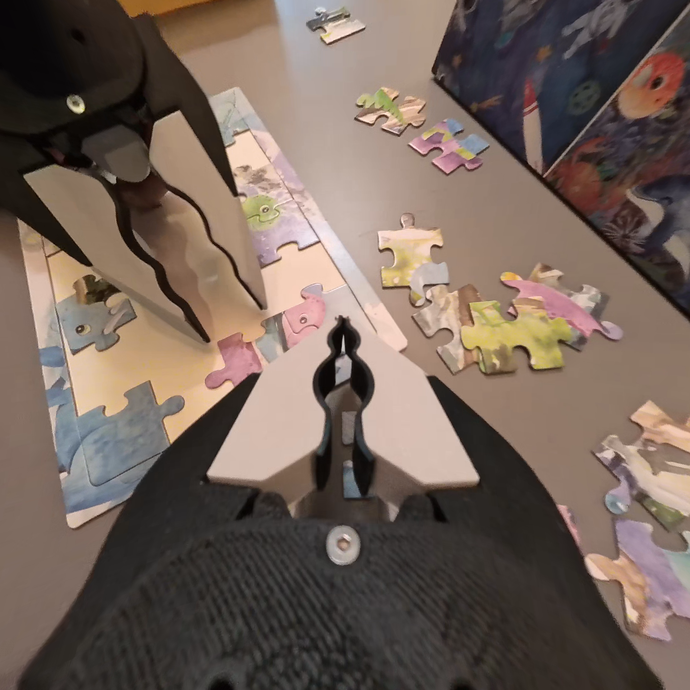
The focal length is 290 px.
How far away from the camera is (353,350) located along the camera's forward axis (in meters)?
0.126

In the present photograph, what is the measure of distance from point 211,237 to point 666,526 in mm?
270

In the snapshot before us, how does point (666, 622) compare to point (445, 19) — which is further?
point (445, 19)

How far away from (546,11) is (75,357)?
379 millimetres

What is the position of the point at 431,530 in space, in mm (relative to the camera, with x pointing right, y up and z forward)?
(15, -33, 52)

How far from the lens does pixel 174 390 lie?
0.590 feet

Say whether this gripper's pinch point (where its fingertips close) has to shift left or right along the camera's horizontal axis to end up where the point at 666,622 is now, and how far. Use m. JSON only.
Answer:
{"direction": "right", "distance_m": 0.144}

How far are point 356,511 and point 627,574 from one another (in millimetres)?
129

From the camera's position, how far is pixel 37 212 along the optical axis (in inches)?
5.00

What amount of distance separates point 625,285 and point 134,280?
11.44 inches

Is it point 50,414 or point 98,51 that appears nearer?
point 98,51

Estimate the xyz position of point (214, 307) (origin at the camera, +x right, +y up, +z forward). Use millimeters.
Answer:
(-89, 25, 198)

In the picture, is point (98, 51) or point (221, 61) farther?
point (221, 61)

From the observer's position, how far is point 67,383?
185 millimetres

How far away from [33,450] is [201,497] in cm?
19.4

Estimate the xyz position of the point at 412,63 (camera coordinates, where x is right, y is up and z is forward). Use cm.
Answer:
(6.4, 26.8, 27.5)

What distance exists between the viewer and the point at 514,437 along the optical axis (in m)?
0.160

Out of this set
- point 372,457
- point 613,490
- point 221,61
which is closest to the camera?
point 372,457

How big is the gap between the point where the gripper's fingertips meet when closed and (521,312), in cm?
11.6

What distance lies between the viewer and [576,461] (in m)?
0.154

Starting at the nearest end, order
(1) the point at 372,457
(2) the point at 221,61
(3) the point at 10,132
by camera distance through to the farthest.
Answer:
(1) the point at 372,457 < (3) the point at 10,132 < (2) the point at 221,61

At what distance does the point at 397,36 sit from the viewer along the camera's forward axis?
0.954 feet

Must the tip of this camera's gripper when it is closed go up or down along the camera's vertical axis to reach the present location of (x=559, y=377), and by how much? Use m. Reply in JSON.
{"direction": "down", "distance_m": 0.034}

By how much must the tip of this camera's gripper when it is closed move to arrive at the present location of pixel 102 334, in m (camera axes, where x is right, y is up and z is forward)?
(-0.163, -0.008, 0.042)

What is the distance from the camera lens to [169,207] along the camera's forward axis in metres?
0.230

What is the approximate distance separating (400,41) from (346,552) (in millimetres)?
417

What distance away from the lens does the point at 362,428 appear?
3.00 inches
